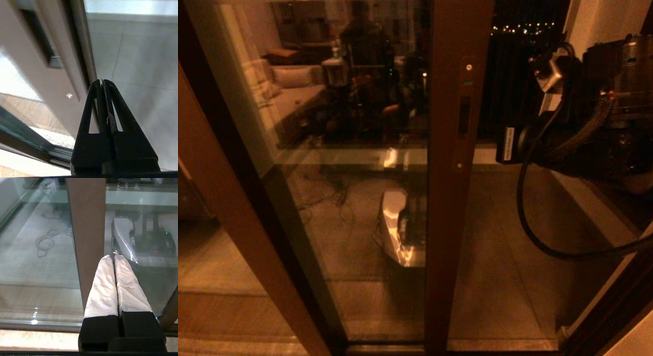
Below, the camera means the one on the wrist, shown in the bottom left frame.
the surface at x=89, y=206 distance to camera	0.340 m
distance from the surface at x=93, y=210 to the surface at x=93, y=224	0.035 m
the brown post at x=87, y=227 → the surface at x=85, y=197 length	0.071 m
